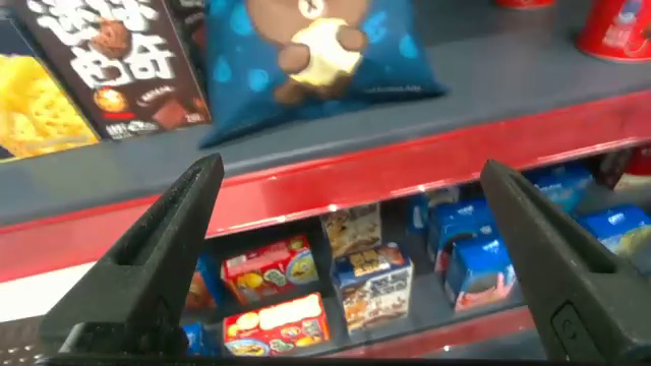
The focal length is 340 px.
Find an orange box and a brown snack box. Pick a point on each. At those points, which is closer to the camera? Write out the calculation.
Orange box: at (283, 326), depth ~ 47.6 cm
Brown snack box: at (112, 46), depth ~ 22.8 cm
Comparison: 22.8 < 47.6
Answer: brown snack box
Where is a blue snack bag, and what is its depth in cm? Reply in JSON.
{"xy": [312, 59], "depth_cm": 22.4}
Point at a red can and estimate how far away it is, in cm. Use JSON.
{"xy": [615, 35], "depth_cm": 28.0}
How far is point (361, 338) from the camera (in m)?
0.529
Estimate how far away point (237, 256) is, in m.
0.567
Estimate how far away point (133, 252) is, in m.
0.084
